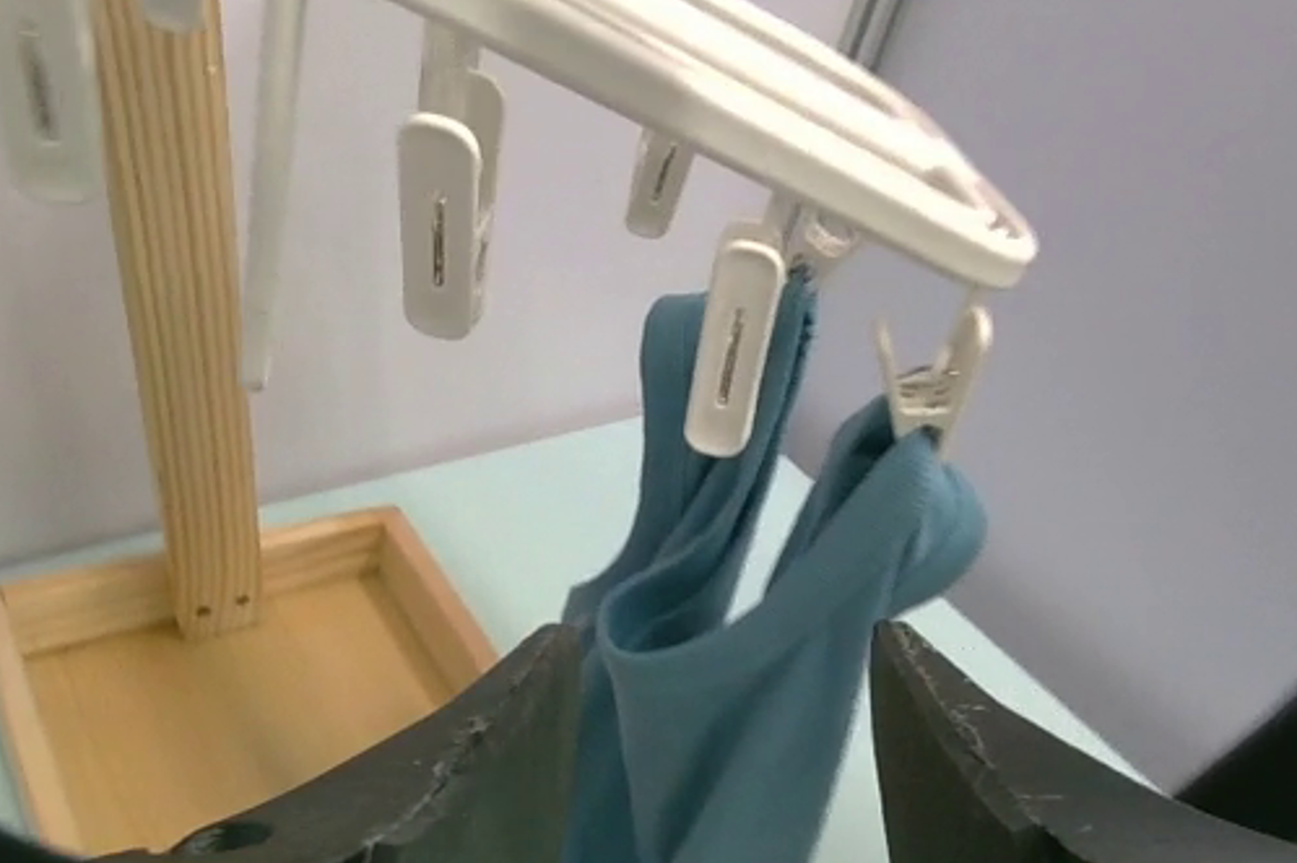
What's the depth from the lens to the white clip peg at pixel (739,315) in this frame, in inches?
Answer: 9.0
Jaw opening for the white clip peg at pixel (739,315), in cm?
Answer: 1.5
